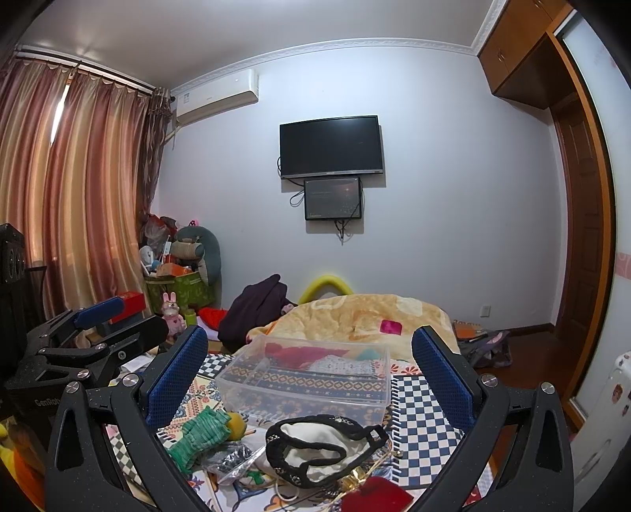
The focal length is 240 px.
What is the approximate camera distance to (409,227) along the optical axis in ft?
5.271

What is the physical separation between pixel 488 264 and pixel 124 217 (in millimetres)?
2888

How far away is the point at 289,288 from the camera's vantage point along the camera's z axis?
1.886 m

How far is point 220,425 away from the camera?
0.242 metres

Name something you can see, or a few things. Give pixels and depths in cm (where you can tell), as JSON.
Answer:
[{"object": "black-trimmed white fabric pouch", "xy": [316, 447], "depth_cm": 20.9}, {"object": "red velvet pouch", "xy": [379, 494]}, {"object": "clear plastic storage box", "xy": [306, 384]}, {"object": "peach fleece blanket", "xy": [355, 311], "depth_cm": 96.1}, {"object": "bright patterned patchwork spread", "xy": [426, 410], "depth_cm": 30.7}]

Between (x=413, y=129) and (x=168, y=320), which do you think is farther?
(x=413, y=129)

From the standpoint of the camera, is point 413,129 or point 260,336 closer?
point 260,336

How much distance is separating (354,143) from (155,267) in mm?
1777

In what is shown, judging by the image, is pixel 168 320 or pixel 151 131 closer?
pixel 168 320

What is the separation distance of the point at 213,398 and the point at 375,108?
1.922 meters

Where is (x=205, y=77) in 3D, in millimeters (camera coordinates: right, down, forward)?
(-1025, -1825, 1735)

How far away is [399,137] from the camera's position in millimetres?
1513

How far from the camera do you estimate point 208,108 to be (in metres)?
1.744

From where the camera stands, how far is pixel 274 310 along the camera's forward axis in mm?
1092

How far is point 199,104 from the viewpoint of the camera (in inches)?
66.81

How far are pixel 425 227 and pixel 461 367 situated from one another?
5.601 feet

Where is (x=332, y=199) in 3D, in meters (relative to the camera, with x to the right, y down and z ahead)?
(0.159, -0.426, 1.630)

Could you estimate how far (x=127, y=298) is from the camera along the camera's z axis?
1.013m
